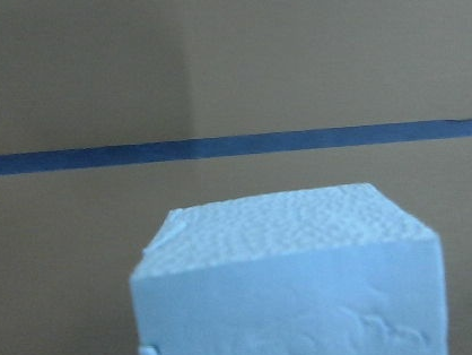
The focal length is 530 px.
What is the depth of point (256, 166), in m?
0.255
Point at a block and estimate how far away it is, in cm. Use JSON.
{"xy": [248, 258], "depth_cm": 11.6}
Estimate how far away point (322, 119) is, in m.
0.258
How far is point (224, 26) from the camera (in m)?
0.252
